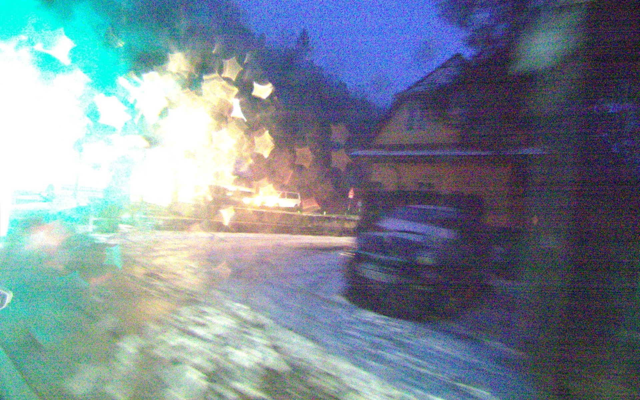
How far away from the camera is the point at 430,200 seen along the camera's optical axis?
397 inches

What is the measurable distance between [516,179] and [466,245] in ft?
26.9

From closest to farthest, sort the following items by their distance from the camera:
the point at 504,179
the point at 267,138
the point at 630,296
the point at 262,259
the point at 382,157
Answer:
the point at 630,296 < the point at 262,259 < the point at 504,179 < the point at 382,157 < the point at 267,138

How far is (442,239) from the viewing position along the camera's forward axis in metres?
5.30

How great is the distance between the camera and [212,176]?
40.5 m

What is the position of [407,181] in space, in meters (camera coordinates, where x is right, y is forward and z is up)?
(3.41, 13.02, 1.05)

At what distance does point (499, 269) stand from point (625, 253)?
21.5ft

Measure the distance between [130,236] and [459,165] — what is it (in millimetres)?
10972

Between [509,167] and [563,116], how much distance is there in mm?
9988

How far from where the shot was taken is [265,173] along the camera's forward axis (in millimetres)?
60006

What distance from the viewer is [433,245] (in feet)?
15.8

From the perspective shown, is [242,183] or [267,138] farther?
[267,138]

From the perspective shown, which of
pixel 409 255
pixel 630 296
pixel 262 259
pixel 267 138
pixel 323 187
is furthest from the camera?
pixel 323 187

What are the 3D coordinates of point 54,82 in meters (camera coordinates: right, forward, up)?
(-6.28, 7.74, 2.86)

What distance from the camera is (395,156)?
12740 millimetres

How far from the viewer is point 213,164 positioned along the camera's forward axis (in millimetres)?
40333

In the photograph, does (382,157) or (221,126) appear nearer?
(382,157)

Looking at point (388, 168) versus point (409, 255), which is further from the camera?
point (388, 168)

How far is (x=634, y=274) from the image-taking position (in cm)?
220

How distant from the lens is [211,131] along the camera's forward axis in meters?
56.2

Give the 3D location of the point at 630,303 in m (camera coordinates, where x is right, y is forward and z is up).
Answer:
(2.01, 2.14, -0.59)

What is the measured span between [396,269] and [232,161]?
43.4m

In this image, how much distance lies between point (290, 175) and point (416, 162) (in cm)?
4921
